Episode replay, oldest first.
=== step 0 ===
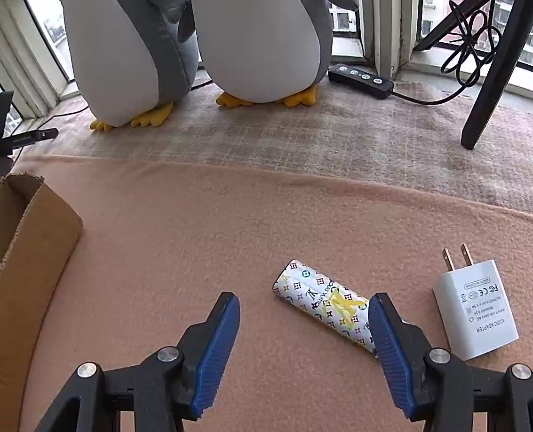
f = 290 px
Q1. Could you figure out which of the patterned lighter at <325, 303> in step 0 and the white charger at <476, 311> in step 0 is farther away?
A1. patterned lighter

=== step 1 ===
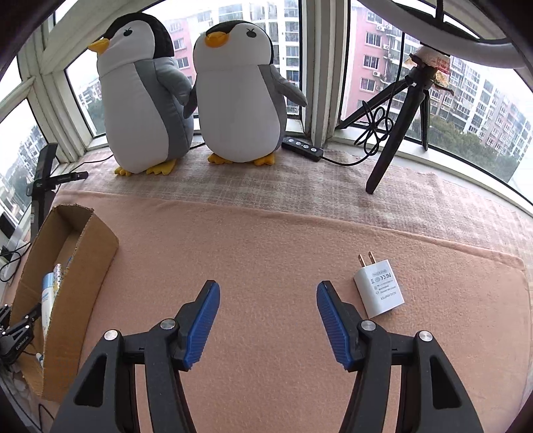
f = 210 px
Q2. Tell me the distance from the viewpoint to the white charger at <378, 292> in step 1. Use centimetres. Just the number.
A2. 15.7

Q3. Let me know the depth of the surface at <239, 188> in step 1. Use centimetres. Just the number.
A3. 27.0

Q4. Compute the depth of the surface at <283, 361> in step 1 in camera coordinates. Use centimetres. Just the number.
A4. 15.0

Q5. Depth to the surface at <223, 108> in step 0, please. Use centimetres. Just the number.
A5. 29.2

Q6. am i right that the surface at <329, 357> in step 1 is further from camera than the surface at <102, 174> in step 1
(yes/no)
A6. No.

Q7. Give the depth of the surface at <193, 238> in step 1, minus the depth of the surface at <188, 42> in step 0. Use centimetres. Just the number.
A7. -5.3

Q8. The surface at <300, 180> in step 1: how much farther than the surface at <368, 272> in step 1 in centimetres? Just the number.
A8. 10.4

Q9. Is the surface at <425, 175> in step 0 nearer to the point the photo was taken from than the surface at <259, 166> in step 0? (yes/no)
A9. Yes.

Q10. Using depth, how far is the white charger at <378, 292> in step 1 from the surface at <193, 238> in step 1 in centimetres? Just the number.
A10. 20.2

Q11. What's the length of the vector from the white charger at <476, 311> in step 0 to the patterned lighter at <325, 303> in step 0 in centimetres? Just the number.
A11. 7.8

